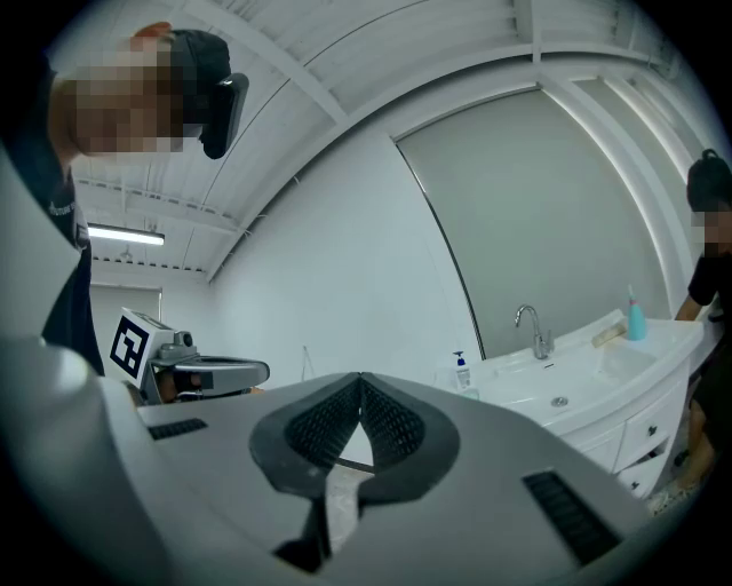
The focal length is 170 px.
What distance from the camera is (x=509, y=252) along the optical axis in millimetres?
828

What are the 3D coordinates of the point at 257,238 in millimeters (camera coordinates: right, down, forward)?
(-1353, -670, 1945)

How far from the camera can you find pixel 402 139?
119.2cm

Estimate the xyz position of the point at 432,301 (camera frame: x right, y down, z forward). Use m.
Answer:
(0.354, 0.053, 0.867)

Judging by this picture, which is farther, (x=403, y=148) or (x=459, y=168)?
(x=403, y=148)

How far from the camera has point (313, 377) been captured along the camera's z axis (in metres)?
1.284

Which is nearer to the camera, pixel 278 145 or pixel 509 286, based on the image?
pixel 509 286

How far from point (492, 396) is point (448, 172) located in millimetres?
1338

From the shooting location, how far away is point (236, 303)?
7.282 feet

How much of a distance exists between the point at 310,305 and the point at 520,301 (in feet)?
4.688

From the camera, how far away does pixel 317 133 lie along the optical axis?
1.196 m

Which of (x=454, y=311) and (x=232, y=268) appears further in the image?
(x=232, y=268)

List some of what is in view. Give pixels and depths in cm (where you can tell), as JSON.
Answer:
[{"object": "sink", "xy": [567, 395]}, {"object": "teal bottle", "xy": [633, 325]}, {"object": "desk", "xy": [503, 373], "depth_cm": 57.8}]

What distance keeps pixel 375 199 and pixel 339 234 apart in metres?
0.358

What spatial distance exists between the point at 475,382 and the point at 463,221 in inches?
36.13

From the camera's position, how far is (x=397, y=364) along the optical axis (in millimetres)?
946

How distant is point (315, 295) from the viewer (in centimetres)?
131.6

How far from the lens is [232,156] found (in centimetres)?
115.9
